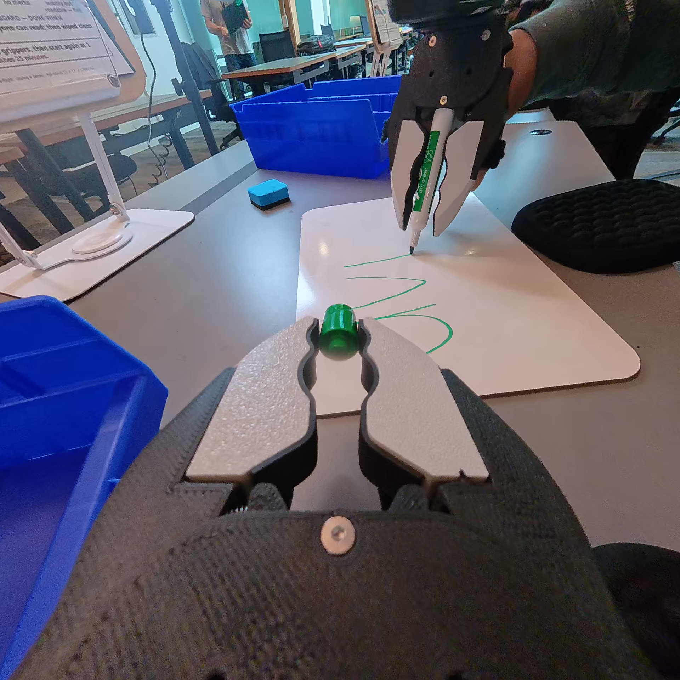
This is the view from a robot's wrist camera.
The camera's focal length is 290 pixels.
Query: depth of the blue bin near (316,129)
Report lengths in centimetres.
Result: Around 44.8 cm.
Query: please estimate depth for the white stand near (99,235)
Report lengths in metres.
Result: Close to 0.397 m.
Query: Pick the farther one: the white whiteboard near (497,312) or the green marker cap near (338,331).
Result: The white whiteboard is more distant.
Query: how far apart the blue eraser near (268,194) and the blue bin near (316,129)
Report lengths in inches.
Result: roughly 5.5 in
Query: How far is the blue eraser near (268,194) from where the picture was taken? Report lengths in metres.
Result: The depth is 0.416 m.
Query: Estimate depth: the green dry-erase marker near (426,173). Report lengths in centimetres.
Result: Looks like 26.0 cm.
